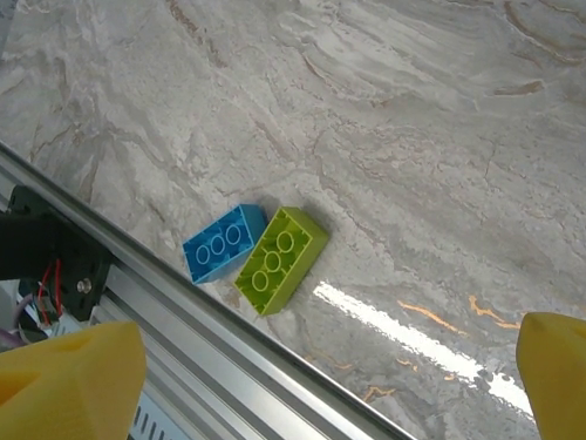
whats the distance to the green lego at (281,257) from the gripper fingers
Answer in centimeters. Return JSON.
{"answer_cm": 19.5}
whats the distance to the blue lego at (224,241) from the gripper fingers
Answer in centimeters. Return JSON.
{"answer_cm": 23.0}
